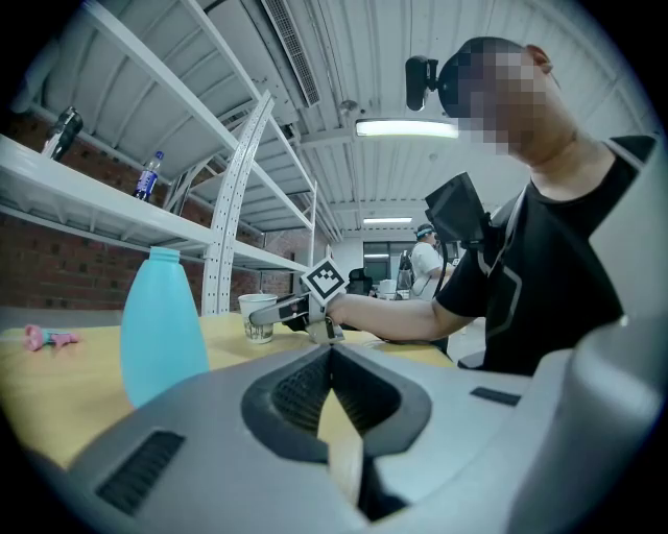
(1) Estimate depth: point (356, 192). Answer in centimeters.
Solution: Somewhere near 309.9 cm.
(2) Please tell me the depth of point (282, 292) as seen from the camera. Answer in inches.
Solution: It's about 84.7 in away.
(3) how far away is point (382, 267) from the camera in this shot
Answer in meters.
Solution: Roughly 4.658 m from the viewpoint.
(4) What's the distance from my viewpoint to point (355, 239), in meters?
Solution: It's about 4.812 m away.
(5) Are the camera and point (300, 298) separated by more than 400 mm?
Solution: No.
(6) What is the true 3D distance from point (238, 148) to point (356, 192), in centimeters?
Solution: Best guess: 292.8 cm.
